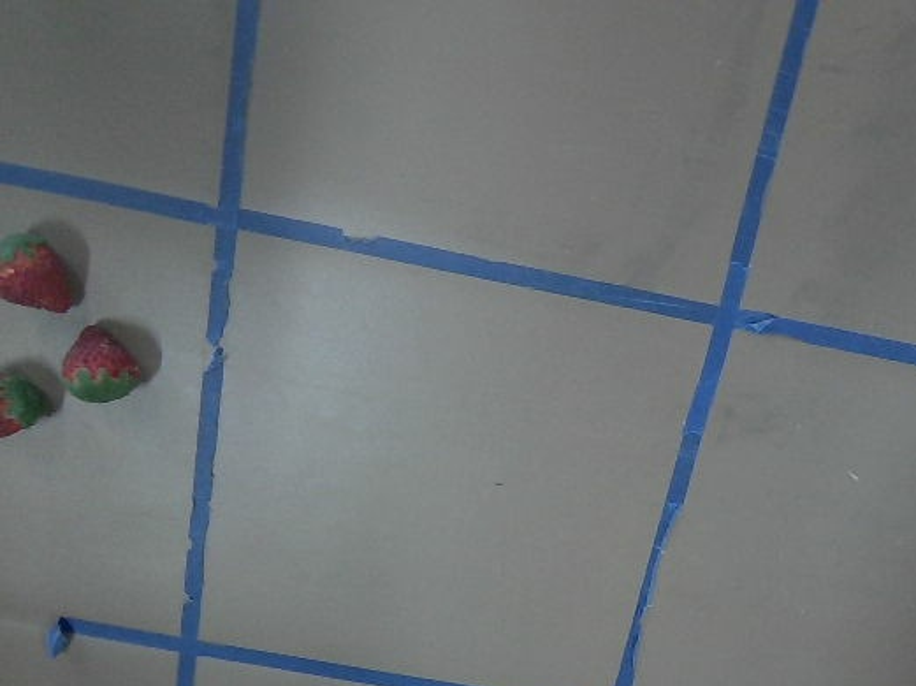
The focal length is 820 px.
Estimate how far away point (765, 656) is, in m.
0.453
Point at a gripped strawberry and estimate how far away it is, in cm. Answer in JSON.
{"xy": [32, 273], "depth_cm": 36.4}
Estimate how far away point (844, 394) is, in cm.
40.9
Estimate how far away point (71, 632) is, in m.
0.445
